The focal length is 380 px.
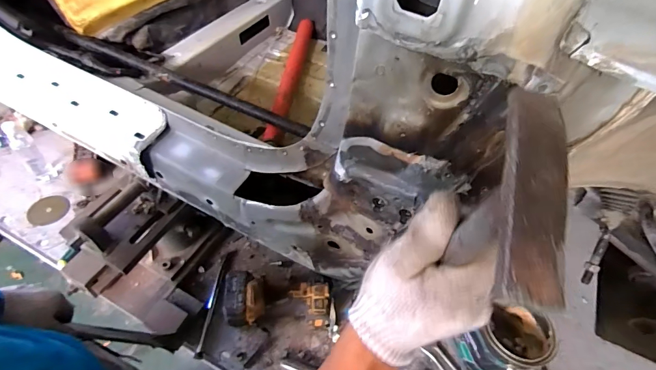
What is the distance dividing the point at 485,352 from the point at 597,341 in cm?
37.7

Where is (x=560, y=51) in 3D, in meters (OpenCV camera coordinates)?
(0.139, -0.079, 0.224)

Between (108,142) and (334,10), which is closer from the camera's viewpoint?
(334,10)

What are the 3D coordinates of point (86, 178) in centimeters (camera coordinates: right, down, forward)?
(-75.9, -1.9, 118.1)

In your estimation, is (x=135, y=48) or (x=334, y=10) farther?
(x=135, y=48)

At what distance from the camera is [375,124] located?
0.331m

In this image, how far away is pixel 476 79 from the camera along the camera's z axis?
0.265m

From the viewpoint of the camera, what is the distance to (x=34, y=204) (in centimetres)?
109.6

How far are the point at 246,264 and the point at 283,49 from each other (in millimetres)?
611

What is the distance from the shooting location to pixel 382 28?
10.20 inches

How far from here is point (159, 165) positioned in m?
0.658

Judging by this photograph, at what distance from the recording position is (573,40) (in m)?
0.217

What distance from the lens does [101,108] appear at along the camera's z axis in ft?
2.267

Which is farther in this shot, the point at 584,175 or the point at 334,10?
the point at 584,175

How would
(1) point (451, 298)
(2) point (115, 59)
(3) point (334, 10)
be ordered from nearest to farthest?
(1) point (451, 298), (3) point (334, 10), (2) point (115, 59)

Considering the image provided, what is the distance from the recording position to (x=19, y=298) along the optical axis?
21.25 inches

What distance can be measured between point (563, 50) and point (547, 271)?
0.501 feet

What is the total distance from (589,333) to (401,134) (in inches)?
38.68

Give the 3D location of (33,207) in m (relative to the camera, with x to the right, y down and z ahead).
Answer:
(-0.858, 0.065, 1.093)

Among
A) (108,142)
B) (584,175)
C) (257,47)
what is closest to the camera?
(584,175)

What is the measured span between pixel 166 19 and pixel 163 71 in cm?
21.1

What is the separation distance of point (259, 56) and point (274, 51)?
54mm

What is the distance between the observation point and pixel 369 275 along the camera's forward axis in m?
0.279
